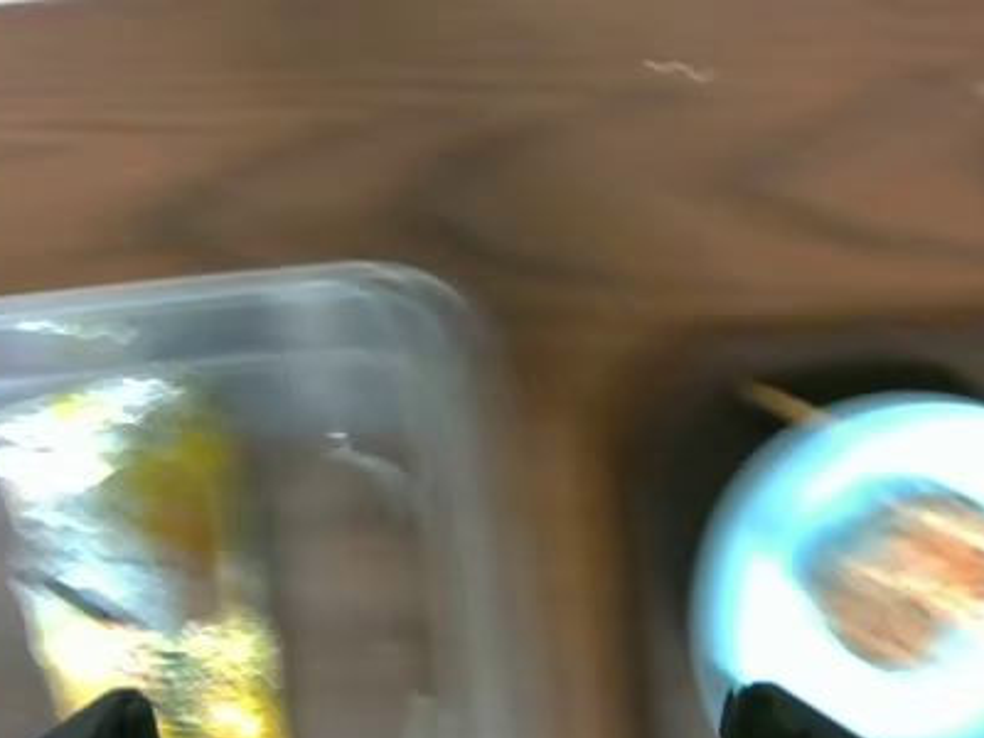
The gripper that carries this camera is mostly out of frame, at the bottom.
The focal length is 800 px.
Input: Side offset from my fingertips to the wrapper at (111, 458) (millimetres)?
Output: 79 to the left
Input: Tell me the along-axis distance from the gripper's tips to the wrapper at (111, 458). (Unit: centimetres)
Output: 9.9
